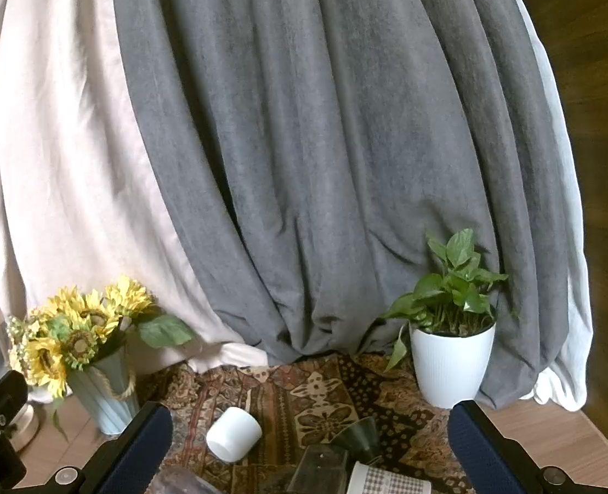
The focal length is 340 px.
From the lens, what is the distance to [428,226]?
19.34 inches

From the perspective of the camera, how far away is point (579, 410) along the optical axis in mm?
380

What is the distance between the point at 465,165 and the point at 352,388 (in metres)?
0.411

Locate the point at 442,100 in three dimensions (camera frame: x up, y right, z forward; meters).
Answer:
(0.207, 0.183, 0.404)

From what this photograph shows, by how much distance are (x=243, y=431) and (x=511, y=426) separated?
1.358 ft

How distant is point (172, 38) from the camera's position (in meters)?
0.456

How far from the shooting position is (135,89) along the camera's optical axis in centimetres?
43.2

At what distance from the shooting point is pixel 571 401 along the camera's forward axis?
0.396 m

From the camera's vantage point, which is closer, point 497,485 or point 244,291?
point 497,485

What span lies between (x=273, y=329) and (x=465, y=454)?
50.7 cm

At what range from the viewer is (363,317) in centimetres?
53.8

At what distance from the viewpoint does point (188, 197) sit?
48.3 cm

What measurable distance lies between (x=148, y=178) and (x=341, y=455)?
19.74 inches

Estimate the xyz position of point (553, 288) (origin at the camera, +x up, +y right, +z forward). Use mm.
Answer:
(-43, 360, 388)

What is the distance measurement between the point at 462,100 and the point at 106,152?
0.543 meters

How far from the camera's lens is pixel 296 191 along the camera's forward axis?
1.701 feet

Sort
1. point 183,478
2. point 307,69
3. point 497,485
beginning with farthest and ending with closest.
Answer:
point 307,69 > point 183,478 > point 497,485

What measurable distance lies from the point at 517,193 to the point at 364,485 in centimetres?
39.4

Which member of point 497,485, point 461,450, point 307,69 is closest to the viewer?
point 497,485

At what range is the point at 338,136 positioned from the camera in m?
0.448

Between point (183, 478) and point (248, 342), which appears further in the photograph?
point (248, 342)

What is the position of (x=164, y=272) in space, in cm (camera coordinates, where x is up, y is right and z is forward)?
(-3.8, -23.8, 54.2)

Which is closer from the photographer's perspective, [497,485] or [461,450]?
[497,485]
